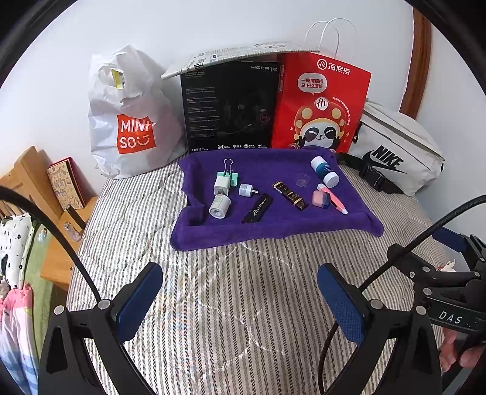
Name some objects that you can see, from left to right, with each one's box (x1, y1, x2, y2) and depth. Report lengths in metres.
1. white plastic bag: [88, 46, 185, 179], 0.297 m
2. purple towel: [170, 147, 384, 251], 0.265 m
3. black cardboard box: [181, 60, 280, 153], 0.361 m
4. white cylindrical container: [209, 194, 231, 219], 0.301 m
5. white power adapter: [214, 176, 231, 196], 0.334 m
6. green binder clip: [217, 158, 238, 187], 0.401 m
7. red paper bag: [271, 53, 371, 152], 0.343 m
8. brown chocolate bar: [273, 181, 308, 211], 0.337 m
9. white cylindrical container: [310, 156, 339, 188], 0.374 m

